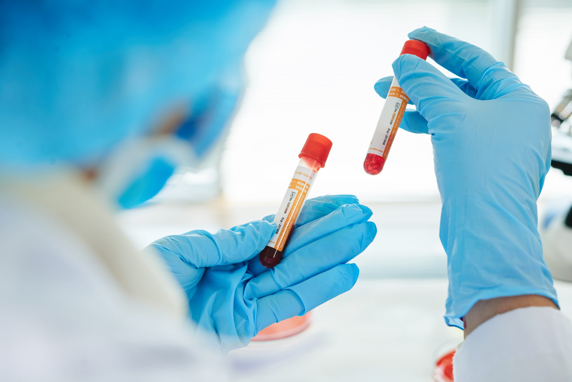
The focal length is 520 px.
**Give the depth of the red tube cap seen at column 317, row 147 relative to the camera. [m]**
0.311

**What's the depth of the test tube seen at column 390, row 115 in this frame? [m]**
0.316

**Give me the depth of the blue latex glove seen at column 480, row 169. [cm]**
28.2

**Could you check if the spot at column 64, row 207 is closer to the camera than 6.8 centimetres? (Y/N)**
N

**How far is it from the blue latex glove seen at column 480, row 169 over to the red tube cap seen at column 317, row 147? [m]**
0.093

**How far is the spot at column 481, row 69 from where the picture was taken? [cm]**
32.5

